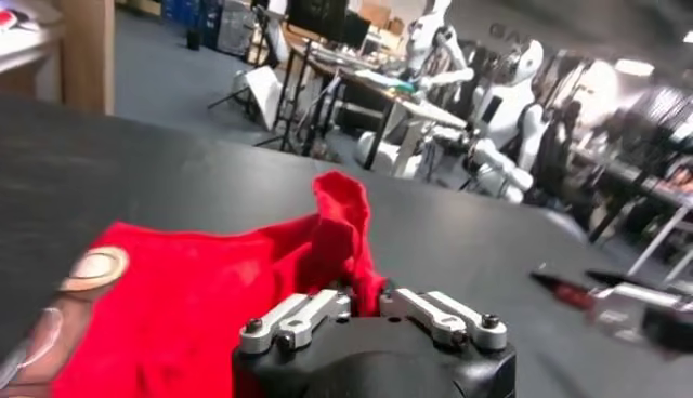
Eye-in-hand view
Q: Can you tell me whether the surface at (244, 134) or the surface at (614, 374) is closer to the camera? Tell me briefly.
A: The surface at (614, 374) is the nearer one.
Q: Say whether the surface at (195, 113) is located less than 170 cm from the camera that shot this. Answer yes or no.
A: No.
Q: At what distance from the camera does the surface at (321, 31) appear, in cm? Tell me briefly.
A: 202.7 cm from the camera.
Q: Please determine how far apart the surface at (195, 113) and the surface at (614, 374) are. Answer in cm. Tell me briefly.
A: I get 312.2 cm.
